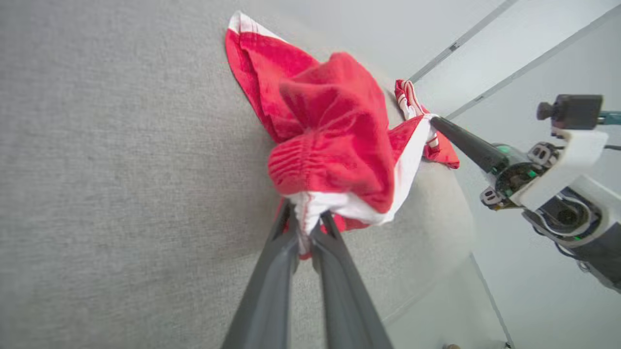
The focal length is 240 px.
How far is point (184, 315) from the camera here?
0.136 metres

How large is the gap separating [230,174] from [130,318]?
0.350 feet

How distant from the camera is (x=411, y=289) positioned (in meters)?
0.276

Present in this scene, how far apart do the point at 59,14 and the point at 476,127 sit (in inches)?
54.86

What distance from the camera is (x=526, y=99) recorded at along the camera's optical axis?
0.979 meters

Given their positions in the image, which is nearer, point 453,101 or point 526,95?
point 526,95

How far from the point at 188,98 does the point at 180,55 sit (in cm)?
4.7

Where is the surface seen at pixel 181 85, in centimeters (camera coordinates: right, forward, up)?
(-10.2, 18.7, 8.1)

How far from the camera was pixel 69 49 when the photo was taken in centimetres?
14.6

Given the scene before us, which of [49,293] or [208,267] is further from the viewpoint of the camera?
[208,267]

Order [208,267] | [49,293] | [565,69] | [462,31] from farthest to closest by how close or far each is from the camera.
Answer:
[462,31]
[565,69]
[208,267]
[49,293]

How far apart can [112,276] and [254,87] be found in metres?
0.187

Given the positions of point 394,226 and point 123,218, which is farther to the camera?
point 394,226

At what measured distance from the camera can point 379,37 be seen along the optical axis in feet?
3.088

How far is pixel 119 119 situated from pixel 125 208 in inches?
2.37

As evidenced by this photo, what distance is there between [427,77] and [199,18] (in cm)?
132.7

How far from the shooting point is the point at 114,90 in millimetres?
153

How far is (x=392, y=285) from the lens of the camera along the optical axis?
257 mm

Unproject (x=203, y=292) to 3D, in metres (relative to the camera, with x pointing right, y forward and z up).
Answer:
(-0.066, 0.147, -0.067)

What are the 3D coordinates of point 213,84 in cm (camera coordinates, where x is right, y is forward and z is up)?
(-8.4, 20.7, 9.0)

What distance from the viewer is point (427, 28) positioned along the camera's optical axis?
0.971 meters

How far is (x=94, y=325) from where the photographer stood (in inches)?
4.32

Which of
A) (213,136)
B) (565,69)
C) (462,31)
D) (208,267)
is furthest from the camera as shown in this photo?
(462,31)
